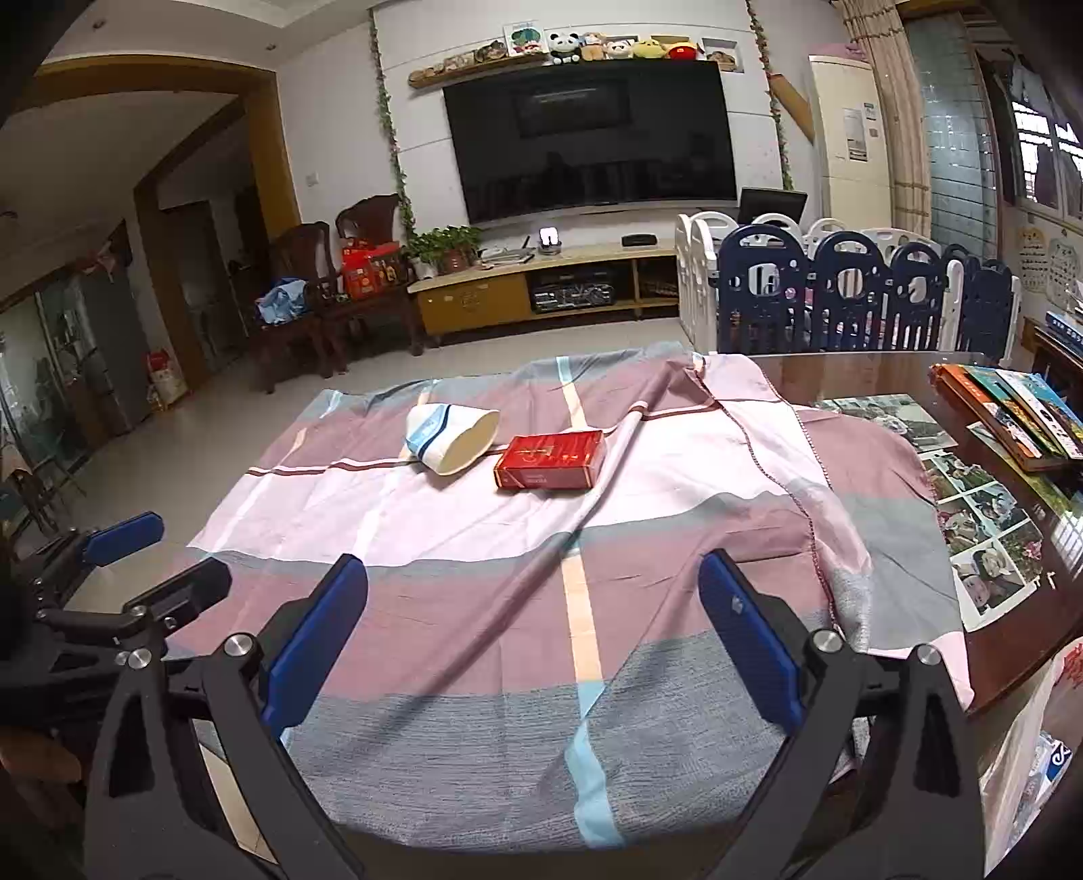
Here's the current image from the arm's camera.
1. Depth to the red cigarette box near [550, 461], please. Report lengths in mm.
About 352 mm from the camera.
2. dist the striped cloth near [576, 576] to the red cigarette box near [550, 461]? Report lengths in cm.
Close to 10.7 cm.
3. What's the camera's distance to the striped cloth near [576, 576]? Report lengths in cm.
The striped cloth near [576, 576] sits about 27.9 cm away.
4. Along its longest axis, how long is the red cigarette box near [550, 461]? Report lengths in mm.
Roughly 95 mm at its longest.
